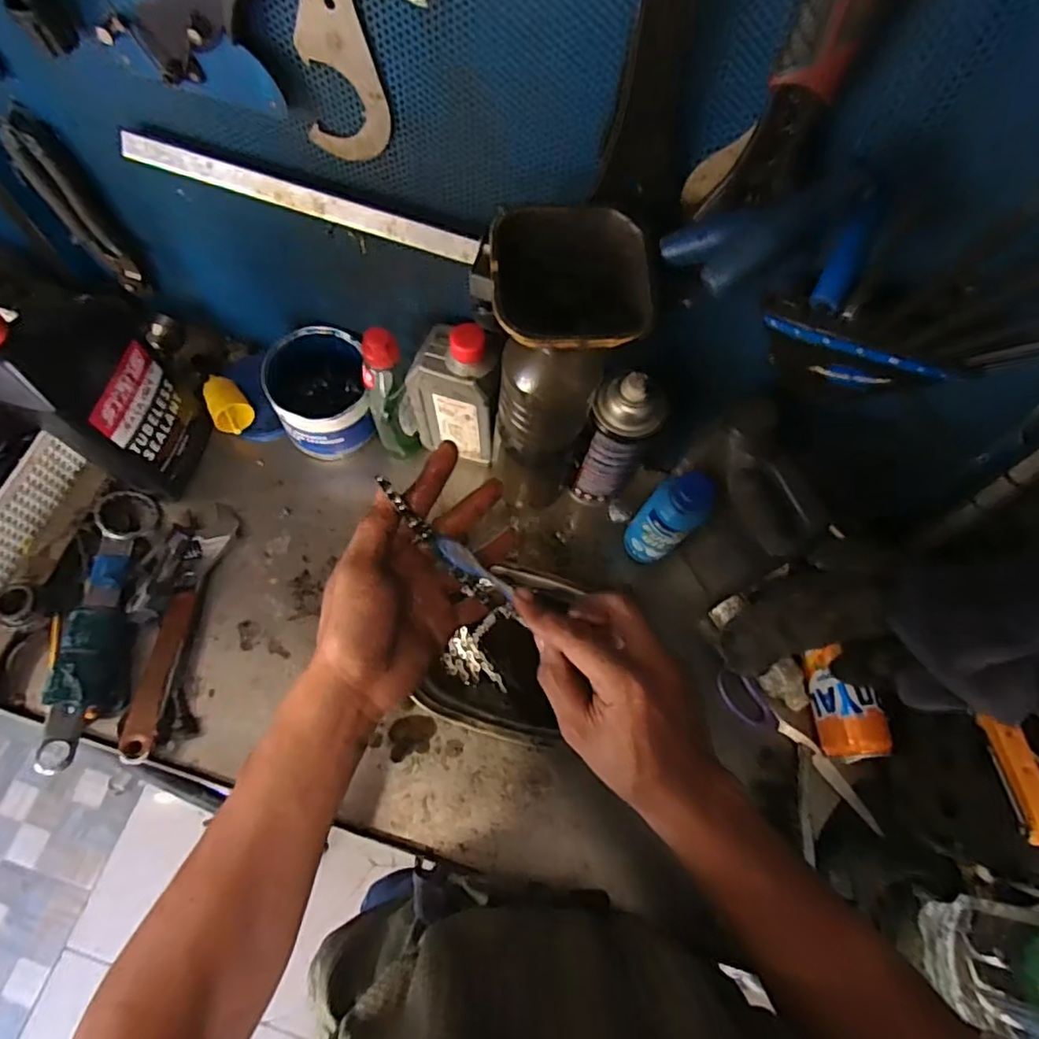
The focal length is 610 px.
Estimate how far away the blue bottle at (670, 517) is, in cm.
56.9
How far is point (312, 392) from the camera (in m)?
0.585
